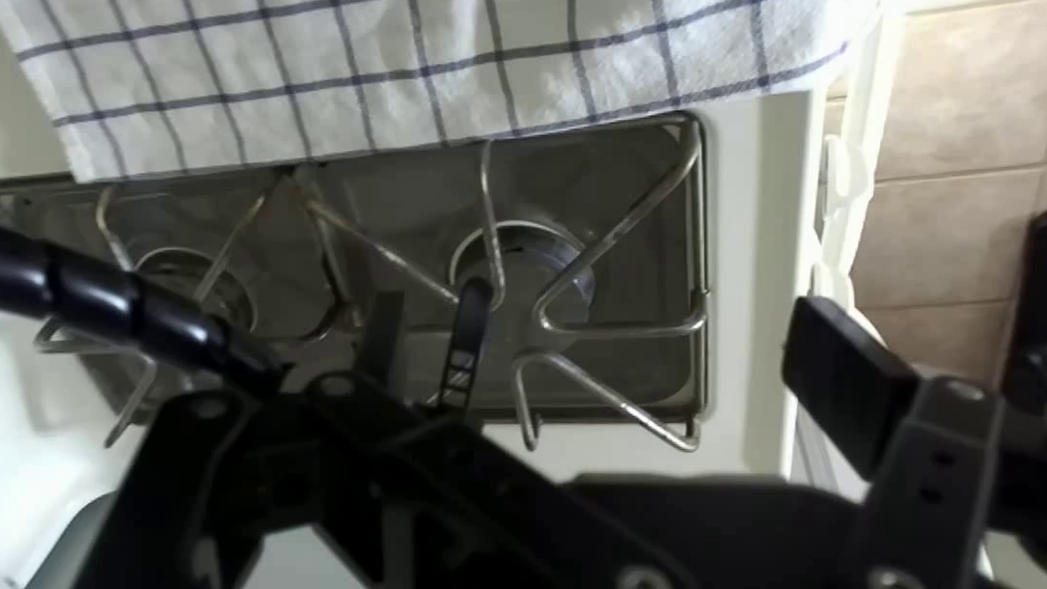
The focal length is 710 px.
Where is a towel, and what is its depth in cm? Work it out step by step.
Location: (246, 30)
Edges: (6, 37), (851, 37)
Size in pixels = 851 - 6 = 845 px
Real size ≈ 40.9 cm
Distance from the camera = focal length · real size / size in pixels = 710 · 40.9 / 845 = 34.4 cm
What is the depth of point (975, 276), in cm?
128.9
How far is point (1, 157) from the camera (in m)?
0.424
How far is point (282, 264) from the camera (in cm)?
44.1
